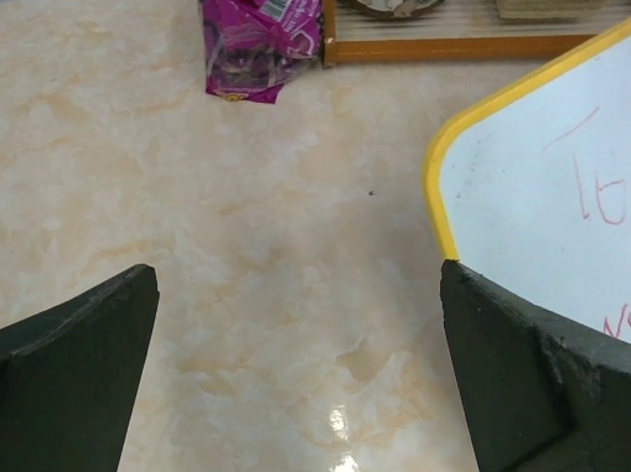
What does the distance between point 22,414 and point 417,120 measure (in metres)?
0.42

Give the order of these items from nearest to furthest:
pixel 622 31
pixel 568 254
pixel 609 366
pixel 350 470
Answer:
pixel 609 366 < pixel 622 31 < pixel 568 254 < pixel 350 470

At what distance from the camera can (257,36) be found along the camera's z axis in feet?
1.29

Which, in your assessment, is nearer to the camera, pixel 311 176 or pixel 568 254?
pixel 568 254

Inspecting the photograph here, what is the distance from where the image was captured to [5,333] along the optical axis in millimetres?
90

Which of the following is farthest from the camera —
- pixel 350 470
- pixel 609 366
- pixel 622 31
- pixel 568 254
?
pixel 350 470

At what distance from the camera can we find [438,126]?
45.2 cm

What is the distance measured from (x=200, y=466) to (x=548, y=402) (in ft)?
1.06

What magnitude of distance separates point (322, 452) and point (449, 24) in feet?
1.36

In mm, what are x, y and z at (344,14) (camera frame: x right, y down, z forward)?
(29, -228, 487)

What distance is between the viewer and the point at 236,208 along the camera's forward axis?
422mm

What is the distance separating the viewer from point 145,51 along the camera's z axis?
0.48 meters

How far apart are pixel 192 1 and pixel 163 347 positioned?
365 mm

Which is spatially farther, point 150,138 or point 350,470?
point 150,138

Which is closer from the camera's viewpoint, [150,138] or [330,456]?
[330,456]

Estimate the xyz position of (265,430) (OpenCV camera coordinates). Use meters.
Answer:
(-0.037, 0.143, 0.361)

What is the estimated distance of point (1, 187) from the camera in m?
0.43

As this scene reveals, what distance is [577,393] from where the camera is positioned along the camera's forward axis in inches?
3.03

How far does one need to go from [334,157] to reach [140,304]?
32.5 cm

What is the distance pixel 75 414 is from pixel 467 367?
0.09 meters

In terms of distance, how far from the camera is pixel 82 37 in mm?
490

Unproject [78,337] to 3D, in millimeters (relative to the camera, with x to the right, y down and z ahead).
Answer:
(-48, 21, 97)

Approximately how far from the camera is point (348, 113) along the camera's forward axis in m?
0.46
